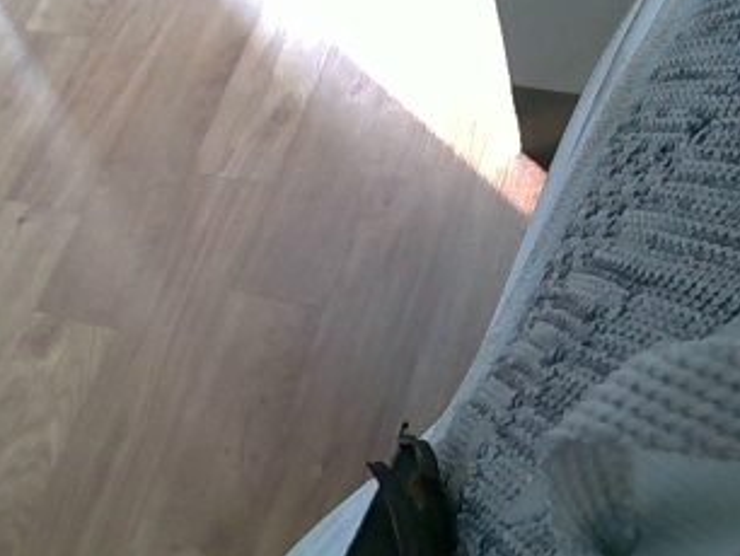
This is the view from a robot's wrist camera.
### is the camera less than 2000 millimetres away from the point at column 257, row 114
yes

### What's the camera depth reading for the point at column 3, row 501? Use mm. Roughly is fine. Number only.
893

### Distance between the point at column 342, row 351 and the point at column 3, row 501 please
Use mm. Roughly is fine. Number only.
345

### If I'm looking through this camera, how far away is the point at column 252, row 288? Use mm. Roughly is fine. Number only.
926

